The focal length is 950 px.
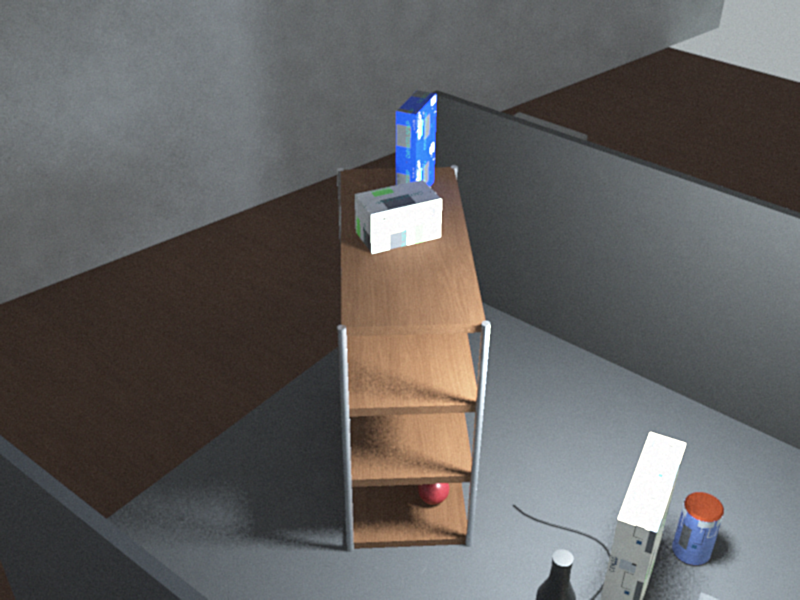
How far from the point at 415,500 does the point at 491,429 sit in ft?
0.840

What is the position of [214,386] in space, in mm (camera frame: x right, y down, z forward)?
(-655, 306, 3365)

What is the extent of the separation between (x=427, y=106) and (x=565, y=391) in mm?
735

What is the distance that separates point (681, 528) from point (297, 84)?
3.013 m

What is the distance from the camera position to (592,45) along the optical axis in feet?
17.636

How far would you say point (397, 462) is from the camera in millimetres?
1607

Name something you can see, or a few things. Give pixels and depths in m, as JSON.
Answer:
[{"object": "box", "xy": [398, 216], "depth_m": 1.513}]

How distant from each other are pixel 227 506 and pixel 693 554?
834 mm

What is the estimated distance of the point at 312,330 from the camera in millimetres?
3621

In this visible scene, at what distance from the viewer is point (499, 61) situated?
4.939 metres

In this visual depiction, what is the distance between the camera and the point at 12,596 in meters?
2.665

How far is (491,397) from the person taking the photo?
1998mm

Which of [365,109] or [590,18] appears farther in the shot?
[590,18]

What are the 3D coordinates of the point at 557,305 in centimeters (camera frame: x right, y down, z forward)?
(34.9, 1.2, 211.3)

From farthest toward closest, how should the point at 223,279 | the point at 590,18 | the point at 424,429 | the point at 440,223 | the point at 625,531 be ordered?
the point at 590,18, the point at 223,279, the point at 424,429, the point at 440,223, the point at 625,531

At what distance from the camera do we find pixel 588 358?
2101 millimetres

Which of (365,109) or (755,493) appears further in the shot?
(365,109)

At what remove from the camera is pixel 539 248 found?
206.7 cm
